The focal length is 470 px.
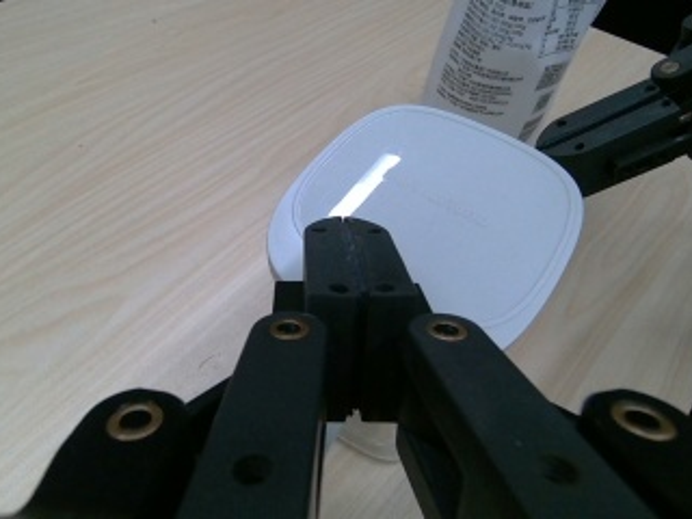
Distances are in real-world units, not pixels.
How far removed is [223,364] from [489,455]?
185 mm

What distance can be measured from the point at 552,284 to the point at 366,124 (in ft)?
0.250

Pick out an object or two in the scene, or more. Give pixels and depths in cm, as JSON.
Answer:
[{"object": "rounded lid", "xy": [437, 217], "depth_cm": 12.2}]

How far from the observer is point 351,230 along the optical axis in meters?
0.112

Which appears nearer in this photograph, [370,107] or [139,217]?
[139,217]

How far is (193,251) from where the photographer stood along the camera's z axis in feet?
0.846

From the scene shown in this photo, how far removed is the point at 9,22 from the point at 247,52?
212 mm

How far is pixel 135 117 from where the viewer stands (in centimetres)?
32.4

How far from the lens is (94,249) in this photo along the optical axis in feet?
0.824

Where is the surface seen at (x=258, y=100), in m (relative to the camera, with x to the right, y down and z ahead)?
(-0.067, -0.121, 0.353)

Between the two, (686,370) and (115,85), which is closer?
(686,370)

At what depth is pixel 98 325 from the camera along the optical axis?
0.735 feet

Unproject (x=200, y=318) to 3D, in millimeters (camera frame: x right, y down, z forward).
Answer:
(-74, 30, 233)

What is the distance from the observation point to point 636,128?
154mm

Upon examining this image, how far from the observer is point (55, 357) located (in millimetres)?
211

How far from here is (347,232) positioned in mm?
110

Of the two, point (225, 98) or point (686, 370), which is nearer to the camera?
point (686, 370)

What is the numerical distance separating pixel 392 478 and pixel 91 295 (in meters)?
0.172
